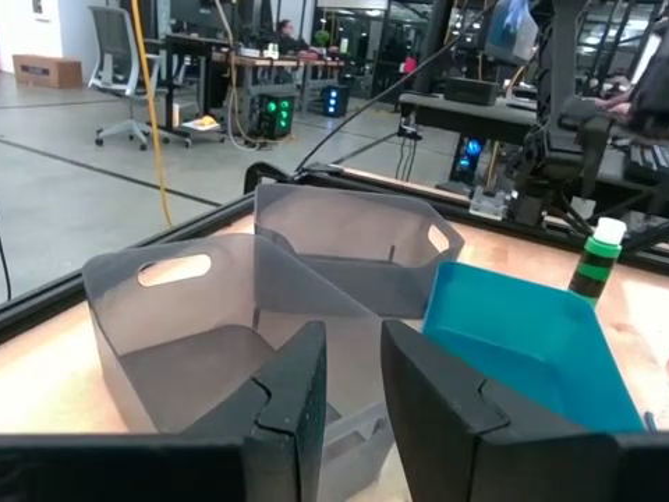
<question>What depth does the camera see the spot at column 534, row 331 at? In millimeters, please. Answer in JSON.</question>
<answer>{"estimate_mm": 412}</answer>
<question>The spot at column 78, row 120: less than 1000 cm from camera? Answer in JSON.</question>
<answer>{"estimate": true}</answer>
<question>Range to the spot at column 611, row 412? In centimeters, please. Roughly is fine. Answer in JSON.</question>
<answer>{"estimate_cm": 31}</answer>
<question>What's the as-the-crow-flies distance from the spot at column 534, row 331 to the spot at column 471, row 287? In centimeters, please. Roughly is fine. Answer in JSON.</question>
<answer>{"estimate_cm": 7}</answer>
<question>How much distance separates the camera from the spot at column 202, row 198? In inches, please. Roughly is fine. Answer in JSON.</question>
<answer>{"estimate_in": 123}</answer>
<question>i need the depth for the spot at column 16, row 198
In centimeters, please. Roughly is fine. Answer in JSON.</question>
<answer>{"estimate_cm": 261}</answer>
